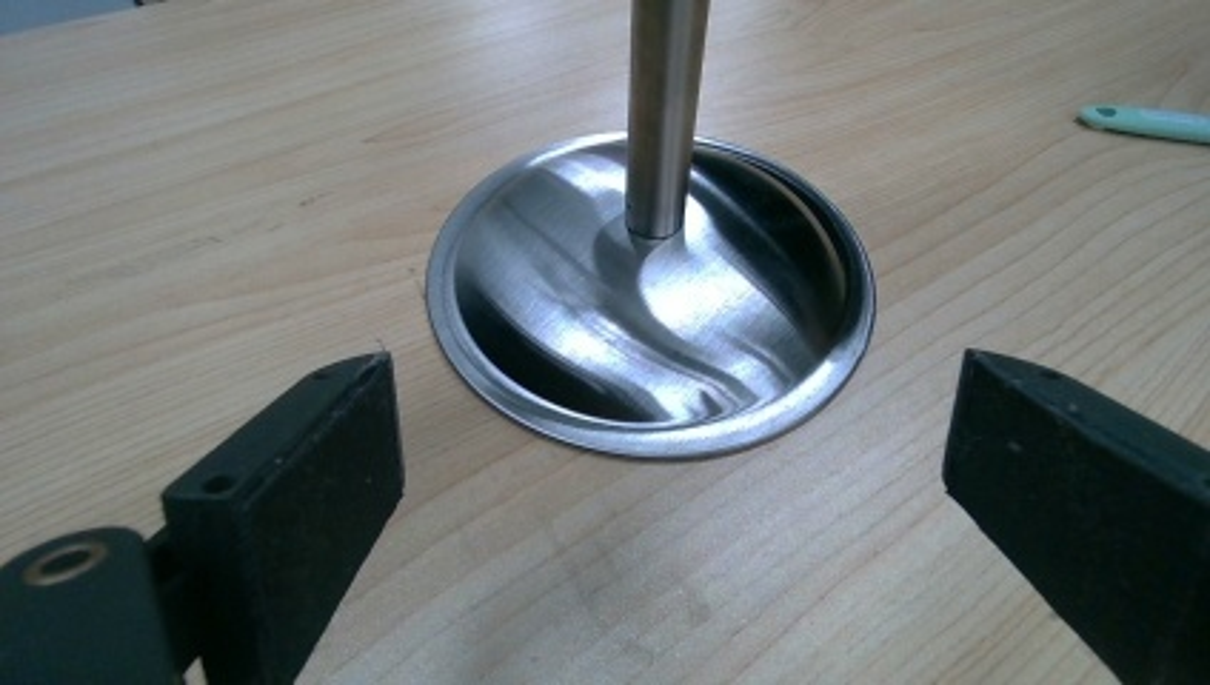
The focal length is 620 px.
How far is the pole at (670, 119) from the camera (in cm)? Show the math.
True size ~ 1.7 cm
Opposite edges: (628, 118), (694, 120)
Apparent size = sqrt((694 - 628)**2 + (120 - 118)**2) = 66 px
Depth = focal length * true size / apparent size = 620 * 1.7 / 66 = 16.0 cm
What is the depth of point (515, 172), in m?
0.235
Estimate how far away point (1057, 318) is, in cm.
19.8
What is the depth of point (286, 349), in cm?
19.1
